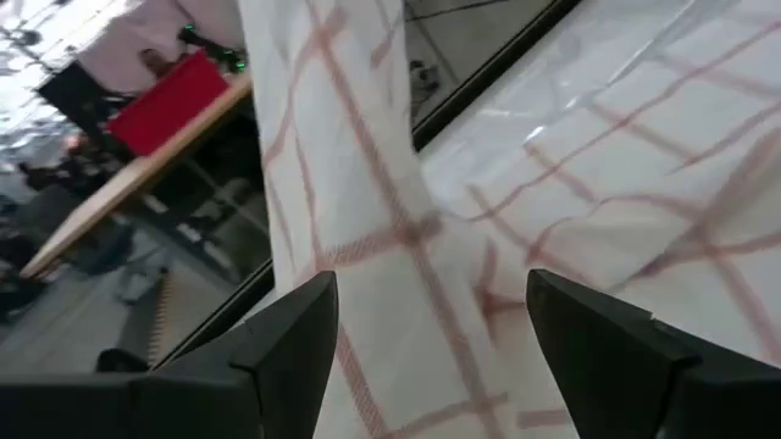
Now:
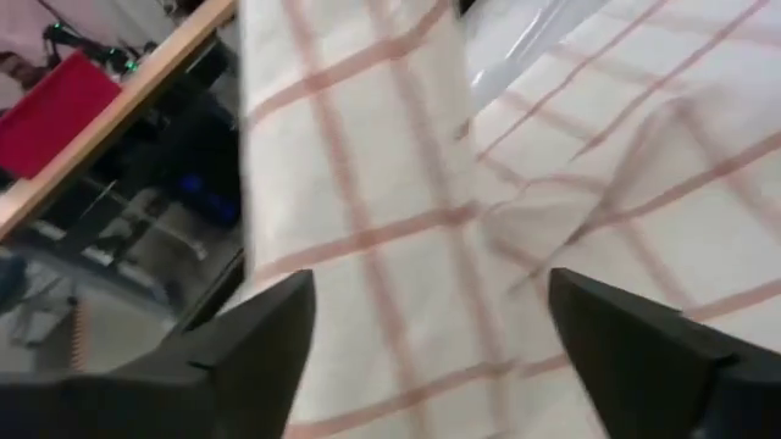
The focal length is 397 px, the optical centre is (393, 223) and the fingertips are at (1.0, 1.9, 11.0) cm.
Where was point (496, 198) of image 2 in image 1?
[565, 212]
